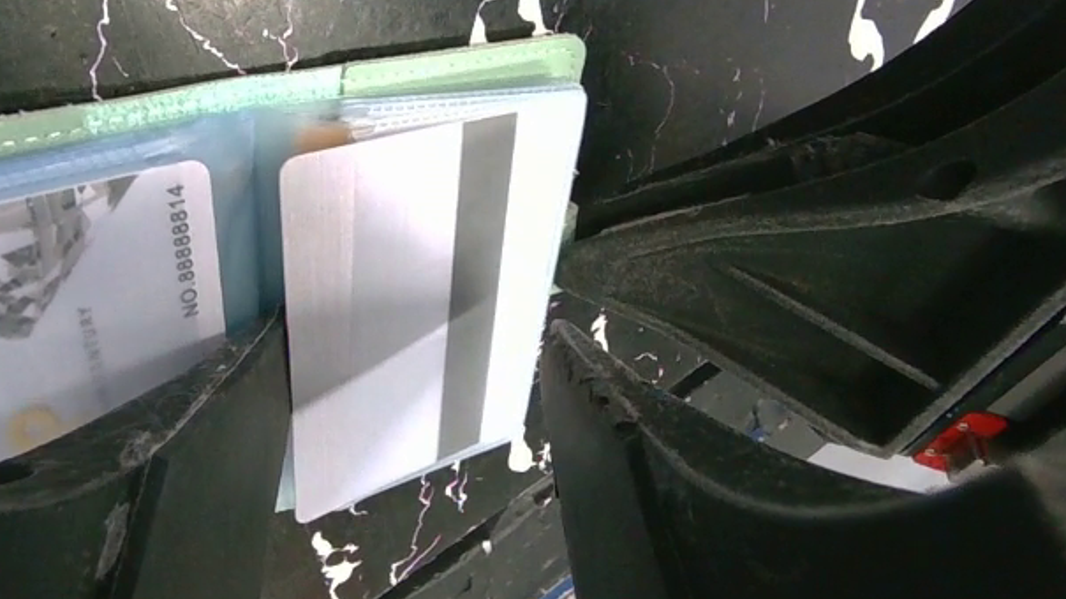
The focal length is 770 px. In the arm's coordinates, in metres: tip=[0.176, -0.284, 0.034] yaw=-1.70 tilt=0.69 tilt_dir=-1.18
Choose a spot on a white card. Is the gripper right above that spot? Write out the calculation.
White card: at (0, 317)
Spot straight below the gripper: (402, 319)
Gap right in the picture ~ -0.066 m
Gap up in the picture ~ 0.025 m
Picture right, in the arm's axes = (cos(yaw), sin(yaw)) = (cos(-1.70), sin(-1.70)) = (-0.129, -0.992)
Picture up, in the arm's axes = (-sin(yaw), cos(yaw)) = (0.992, -0.129)
Move = gap right * picture right + gap up * picture up = -0.066 * (-0.129, -0.992) + 0.025 * (0.992, -0.129) = (0.033, 0.062) m
New position = tip + move = (0.176, -0.284) + (0.033, 0.062) = (0.209, -0.222) m
Length of the move = sqrt(0.033**2 + 0.062**2) = 0.070 m
Lined up (within 0.02 m)? 0.070 >= 0.02, so no
